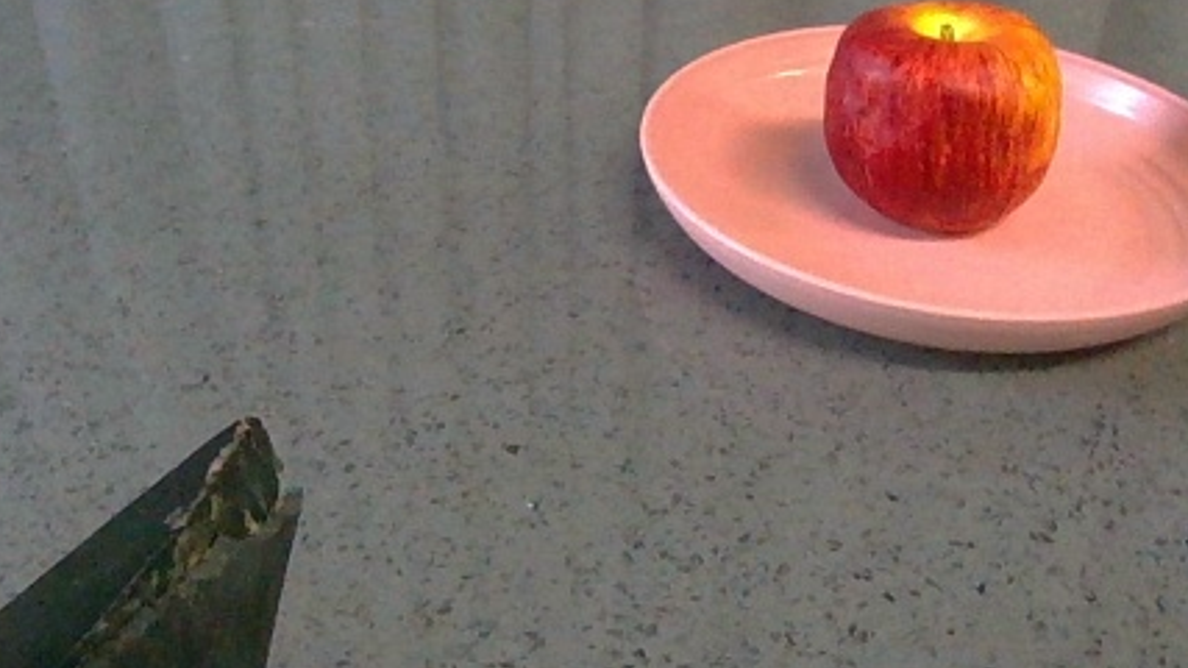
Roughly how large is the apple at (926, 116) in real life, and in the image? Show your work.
True size ~ 6.7 cm
Edge pixels: (824, 116), (1058, 116)
Apparent size = 1058 - 824 = 234 px
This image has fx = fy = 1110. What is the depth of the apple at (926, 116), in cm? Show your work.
Depth = focal length * true size / apparent size = 1110 * 6.7 / 234 = 31.8 cm
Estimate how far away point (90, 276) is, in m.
0.335
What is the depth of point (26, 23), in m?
0.523
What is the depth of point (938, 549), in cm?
24.4
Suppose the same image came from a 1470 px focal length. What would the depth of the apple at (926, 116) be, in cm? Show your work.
Depth = focal length * true size / apparent size = 1470 * 6.7 / 234 = 42.1 cm
